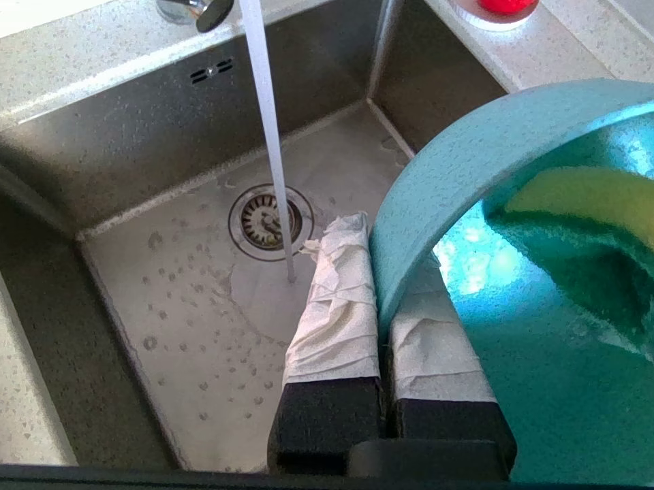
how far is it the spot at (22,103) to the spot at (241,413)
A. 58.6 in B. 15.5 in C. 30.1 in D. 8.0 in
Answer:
B. 15.5 in
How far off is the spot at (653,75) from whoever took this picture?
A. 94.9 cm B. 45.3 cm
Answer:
B. 45.3 cm
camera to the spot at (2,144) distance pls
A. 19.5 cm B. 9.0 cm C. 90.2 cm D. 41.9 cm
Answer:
D. 41.9 cm
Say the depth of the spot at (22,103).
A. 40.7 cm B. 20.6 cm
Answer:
A. 40.7 cm
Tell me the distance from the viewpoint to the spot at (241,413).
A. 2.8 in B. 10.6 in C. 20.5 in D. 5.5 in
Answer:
C. 20.5 in
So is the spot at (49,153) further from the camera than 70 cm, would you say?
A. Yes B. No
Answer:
B. No
